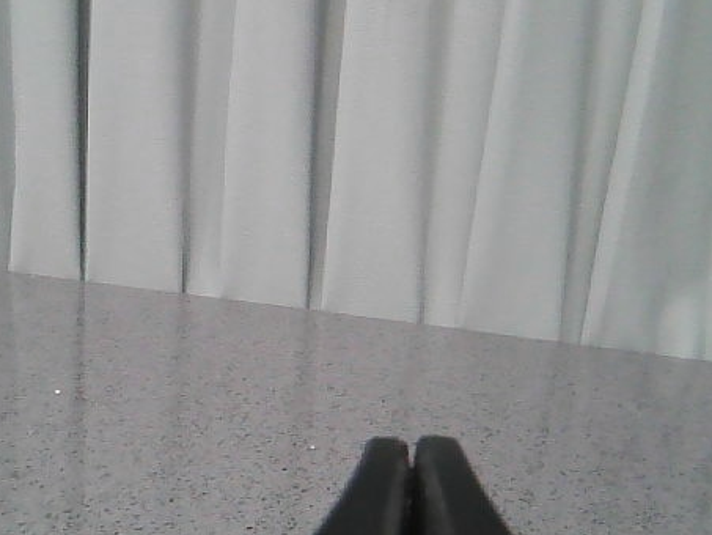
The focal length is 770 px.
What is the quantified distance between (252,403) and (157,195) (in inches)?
13.10

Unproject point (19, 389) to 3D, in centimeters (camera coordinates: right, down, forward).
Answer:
(-23.2, 8.4, 54.5)

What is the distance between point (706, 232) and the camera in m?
0.740

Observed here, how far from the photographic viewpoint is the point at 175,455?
462mm

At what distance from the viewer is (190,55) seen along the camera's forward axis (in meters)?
0.792

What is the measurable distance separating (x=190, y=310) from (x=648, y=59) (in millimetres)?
481

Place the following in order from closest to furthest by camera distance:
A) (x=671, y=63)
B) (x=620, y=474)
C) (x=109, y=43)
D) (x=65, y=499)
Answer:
(x=65, y=499) < (x=620, y=474) < (x=671, y=63) < (x=109, y=43)

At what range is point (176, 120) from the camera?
0.794 metres

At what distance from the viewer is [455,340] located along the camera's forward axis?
0.732 m

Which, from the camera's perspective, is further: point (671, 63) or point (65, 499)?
point (671, 63)

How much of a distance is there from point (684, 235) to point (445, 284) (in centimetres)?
23.1

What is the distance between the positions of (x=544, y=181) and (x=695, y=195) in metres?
0.142

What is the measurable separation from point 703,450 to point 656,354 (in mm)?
224

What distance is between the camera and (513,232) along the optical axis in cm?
74.6

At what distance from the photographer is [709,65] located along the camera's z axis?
0.704m

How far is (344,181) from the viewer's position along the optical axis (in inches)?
29.85

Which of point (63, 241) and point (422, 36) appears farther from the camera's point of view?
point (63, 241)

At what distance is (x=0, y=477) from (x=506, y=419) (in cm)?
32.7

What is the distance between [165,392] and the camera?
55.3cm

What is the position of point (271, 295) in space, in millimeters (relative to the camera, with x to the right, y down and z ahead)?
(-87, 28, 796)

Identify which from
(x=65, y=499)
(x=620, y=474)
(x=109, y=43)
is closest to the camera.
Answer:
(x=65, y=499)

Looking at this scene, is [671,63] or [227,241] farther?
[227,241]

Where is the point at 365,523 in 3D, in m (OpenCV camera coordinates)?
(0.001, 0.029, 0.088)
